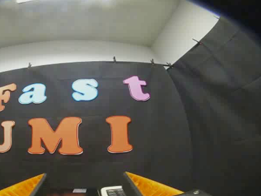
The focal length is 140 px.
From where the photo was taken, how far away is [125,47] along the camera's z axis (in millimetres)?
2685

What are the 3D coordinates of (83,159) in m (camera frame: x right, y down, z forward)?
(-0.293, 0.459, 0.806)

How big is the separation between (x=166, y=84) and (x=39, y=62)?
71.99 inches

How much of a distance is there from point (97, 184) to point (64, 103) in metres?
0.714

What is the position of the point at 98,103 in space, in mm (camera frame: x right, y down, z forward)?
(-238, 49, 1047)

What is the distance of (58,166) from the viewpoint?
0.727 metres

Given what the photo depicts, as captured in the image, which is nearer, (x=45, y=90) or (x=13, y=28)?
(x=45, y=90)

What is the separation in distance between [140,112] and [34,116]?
0.811m

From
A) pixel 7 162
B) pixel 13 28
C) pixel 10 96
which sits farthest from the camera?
pixel 13 28

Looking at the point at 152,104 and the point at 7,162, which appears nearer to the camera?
the point at 7,162

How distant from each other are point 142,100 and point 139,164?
57.7 cm

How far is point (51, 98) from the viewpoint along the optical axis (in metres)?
0.969

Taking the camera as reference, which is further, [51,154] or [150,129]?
[150,129]

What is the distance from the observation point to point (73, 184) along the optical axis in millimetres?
701

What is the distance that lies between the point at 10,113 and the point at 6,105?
9.7 cm

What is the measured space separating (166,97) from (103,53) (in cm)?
155.4

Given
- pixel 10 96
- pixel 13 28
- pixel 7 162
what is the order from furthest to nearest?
pixel 13 28, pixel 10 96, pixel 7 162

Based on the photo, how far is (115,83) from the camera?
47.08 inches

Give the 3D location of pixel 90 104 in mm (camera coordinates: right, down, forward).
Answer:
(-296, 51, 1025)

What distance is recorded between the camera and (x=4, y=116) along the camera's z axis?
30.57 inches

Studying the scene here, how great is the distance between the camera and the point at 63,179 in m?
0.694

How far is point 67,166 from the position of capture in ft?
2.462

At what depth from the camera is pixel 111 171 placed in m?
0.824
